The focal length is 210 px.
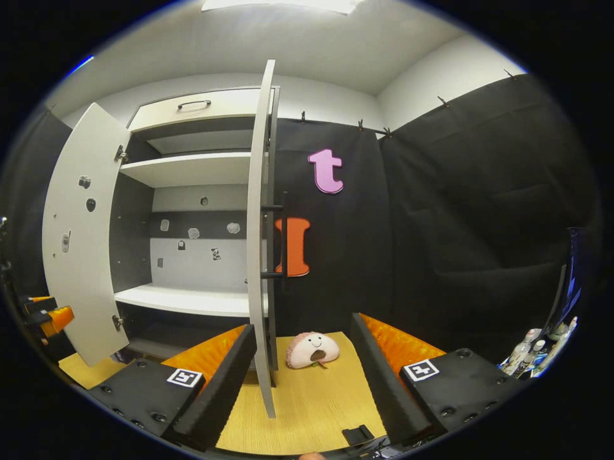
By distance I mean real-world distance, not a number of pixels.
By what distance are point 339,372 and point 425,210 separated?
3.032 ft

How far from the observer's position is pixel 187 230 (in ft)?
2.325

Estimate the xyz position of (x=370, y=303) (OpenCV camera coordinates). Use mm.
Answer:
(345, 445, 993)

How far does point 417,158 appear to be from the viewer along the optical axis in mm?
989

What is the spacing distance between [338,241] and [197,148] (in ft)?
2.687

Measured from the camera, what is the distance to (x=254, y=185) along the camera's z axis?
241mm

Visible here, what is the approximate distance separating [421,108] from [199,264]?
7.557ft

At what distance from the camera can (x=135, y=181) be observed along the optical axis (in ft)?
1.698

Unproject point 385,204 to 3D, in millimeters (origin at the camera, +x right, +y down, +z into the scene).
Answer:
(446, -164, 1096)

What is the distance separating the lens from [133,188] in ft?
1.661

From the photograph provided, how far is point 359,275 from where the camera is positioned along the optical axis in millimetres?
1010

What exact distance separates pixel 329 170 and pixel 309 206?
256 millimetres

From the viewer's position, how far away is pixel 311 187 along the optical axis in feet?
3.403

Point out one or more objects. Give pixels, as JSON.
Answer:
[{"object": "counter", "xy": [307, 402]}]

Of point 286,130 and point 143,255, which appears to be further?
point 286,130

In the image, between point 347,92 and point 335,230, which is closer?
point 335,230

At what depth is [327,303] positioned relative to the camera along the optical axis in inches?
38.16

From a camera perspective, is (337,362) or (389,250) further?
(389,250)
